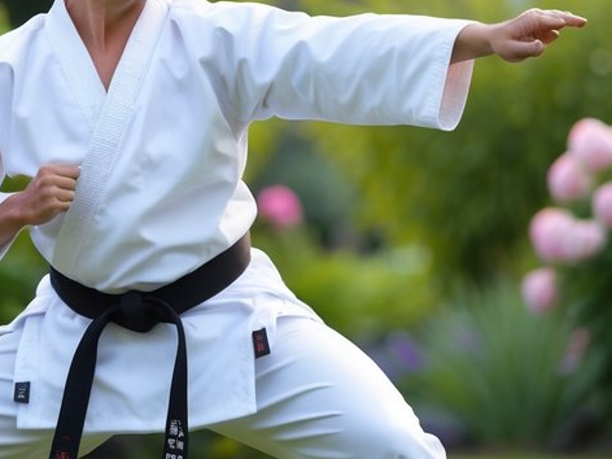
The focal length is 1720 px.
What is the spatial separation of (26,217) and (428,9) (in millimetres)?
9056

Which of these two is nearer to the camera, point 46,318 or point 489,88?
point 46,318

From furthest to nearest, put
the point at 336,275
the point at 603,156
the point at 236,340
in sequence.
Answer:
the point at 336,275, the point at 603,156, the point at 236,340

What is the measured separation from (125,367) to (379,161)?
28.0 feet

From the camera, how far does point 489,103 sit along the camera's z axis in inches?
466

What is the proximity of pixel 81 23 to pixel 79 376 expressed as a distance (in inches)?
34.8

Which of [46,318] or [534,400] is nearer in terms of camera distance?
[46,318]

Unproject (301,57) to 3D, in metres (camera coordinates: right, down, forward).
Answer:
(-0.01, -0.40, 4.02)

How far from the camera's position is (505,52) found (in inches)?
150

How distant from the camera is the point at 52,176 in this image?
12.5 ft

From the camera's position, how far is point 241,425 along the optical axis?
401cm

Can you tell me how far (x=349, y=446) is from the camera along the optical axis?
3834 mm

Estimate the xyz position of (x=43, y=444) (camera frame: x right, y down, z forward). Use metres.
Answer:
(-0.62, 0.51, 4.04)

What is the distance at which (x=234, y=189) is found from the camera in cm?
413

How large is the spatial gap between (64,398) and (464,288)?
8.30m

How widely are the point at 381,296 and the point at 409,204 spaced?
68cm

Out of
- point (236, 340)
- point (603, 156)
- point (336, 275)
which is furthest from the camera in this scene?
point (336, 275)

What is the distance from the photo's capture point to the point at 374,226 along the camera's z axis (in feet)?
46.1

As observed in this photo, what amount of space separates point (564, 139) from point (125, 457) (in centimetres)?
392

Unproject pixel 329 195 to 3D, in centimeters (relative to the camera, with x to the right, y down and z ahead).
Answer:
(34, -49, 2457)

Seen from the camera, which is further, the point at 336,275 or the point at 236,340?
the point at 336,275

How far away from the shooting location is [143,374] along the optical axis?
4.02 metres

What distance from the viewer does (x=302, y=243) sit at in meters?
12.1
